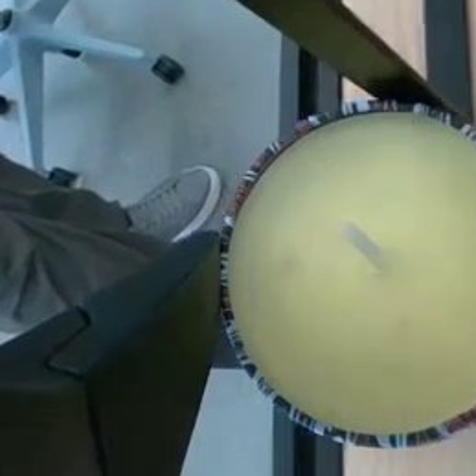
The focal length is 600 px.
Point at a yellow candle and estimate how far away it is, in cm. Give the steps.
Pixel: (379, 265)
Edge pixels: (349, 118), (411, 430)
Apparent span = √((411 - 349)² + (430 - 118)²) = 318 px
Physical span ≈ 4.9 cm
Distance = focal length · physical span / apparent span = 600 · 4.9 / 318 = 9.2 cm
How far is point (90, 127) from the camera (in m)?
1.263
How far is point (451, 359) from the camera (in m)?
0.089
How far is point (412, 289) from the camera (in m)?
0.092
